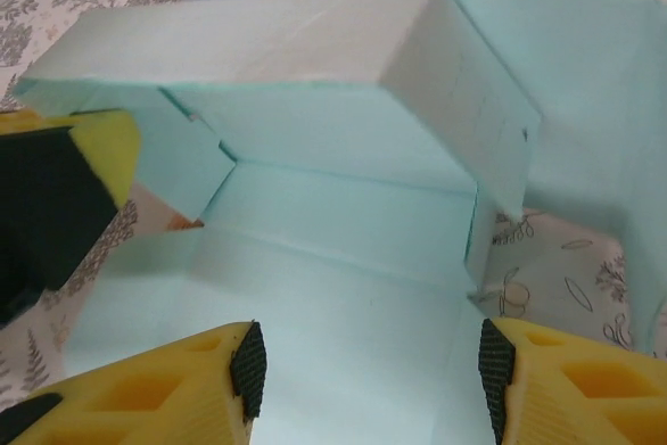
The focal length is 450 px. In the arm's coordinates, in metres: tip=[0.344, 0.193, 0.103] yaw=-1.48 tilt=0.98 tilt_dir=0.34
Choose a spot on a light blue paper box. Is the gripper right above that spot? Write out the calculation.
Light blue paper box: at (327, 143)
Going straight down, the gripper lands at: (451, 370)
Offset right in the image ~ -0.036 m
Offset up in the image ~ 0.087 m
Image right, in the arm's axes = (cos(yaw), sin(yaw)) = (cos(-1.48), sin(-1.48)) = (0.091, -0.996)
Image up, in the arm's axes = (-sin(yaw), cos(yaw)) = (0.996, 0.091)
Move = offset right * image right + offset up * image up = -0.036 * (0.091, -0.996) + 0.087 * (0.996, 0.091) = (0.083, 0.044) m
Target = tip + move = (0.344, 0.193) + (0.083, 0.044) = (0.427, 0.237) m
Distance to move = sqrt(0.083**2 + 0.044**2) = 0.094 m
Lined up (within 0.02 m)? 0.094 >= 0.02, so no
